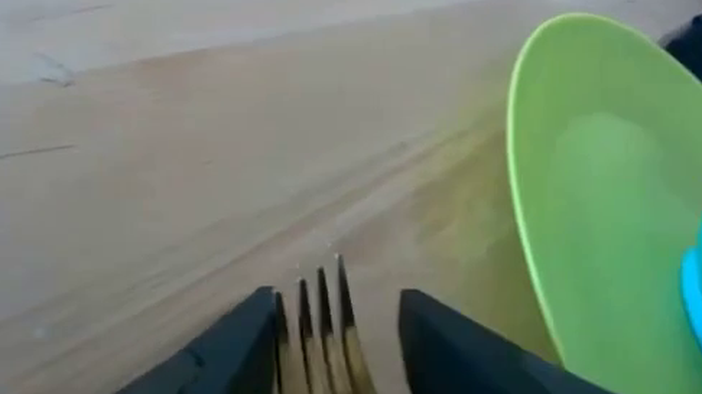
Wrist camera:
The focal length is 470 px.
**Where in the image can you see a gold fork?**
(321, 393)

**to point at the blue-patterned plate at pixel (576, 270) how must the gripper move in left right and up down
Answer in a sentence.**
I don't see any blue-patterned plate in this image.

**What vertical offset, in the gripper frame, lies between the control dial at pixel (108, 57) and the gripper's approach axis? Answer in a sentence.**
The camera can't see the control dial from here.

